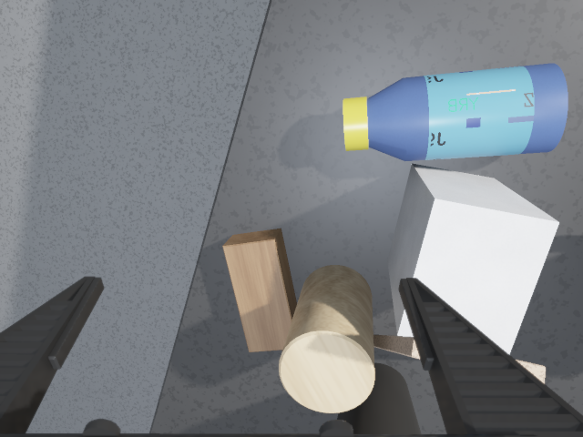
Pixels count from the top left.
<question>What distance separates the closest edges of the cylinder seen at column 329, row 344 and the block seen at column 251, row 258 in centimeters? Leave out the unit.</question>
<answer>0.4</answer>
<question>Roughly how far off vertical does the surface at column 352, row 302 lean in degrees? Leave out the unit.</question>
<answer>0</answer>
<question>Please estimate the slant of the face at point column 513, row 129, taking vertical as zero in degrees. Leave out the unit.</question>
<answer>71</answer>
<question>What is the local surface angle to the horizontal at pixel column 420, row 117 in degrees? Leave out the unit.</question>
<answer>6</answer>
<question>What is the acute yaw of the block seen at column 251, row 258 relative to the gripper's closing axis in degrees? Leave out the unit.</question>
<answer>78</answer>
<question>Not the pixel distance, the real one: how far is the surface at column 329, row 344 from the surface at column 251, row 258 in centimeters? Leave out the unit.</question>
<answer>8.7</answer>
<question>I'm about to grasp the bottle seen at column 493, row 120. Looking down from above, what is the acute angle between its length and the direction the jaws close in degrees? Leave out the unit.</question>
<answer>6</answer>
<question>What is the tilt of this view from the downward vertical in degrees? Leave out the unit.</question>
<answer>19</answer>
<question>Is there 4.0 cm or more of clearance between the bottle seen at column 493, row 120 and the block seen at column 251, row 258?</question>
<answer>yes</answer>
